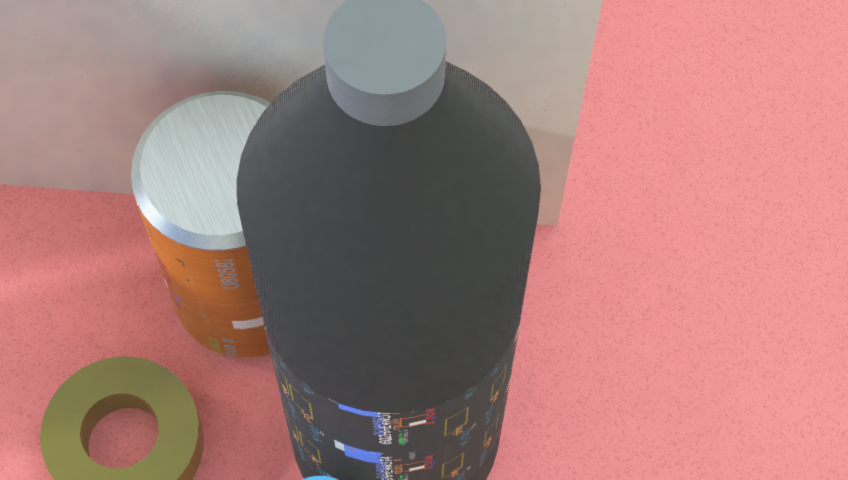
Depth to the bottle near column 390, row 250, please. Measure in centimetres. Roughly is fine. 43 centimetres
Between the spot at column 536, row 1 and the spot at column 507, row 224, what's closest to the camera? the spot at column 507, row 224
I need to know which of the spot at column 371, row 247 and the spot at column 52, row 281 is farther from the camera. the spot at column 52, row 281
